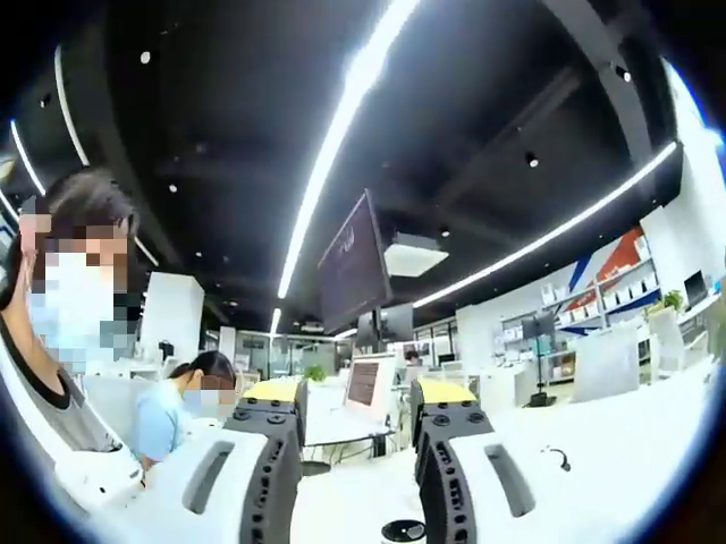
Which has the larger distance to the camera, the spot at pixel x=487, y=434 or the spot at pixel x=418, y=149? The spot at pixel x=418, y=149
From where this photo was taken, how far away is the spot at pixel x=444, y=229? About 3.30 metres
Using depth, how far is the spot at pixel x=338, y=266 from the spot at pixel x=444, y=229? About 2.77 metres
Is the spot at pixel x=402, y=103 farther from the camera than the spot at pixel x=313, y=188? No
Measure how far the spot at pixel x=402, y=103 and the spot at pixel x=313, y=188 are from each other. About 1.12 metres
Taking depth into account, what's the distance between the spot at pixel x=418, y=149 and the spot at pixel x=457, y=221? About 1.39 metres
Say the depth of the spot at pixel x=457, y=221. About 3.13 metres
